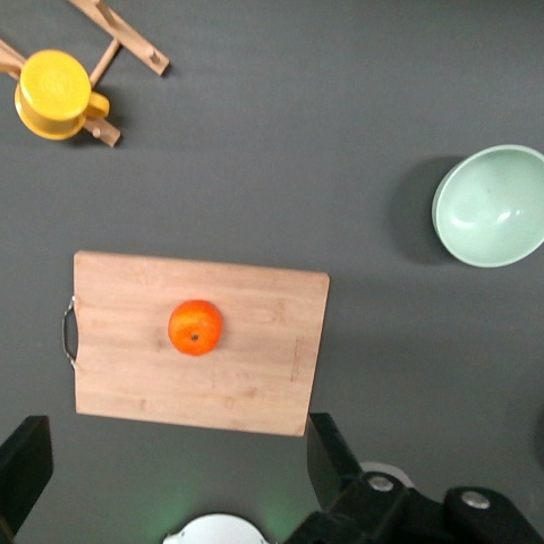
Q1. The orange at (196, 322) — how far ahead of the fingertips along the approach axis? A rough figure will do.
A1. 36 centimetres

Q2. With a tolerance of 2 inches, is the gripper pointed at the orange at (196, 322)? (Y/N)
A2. Y

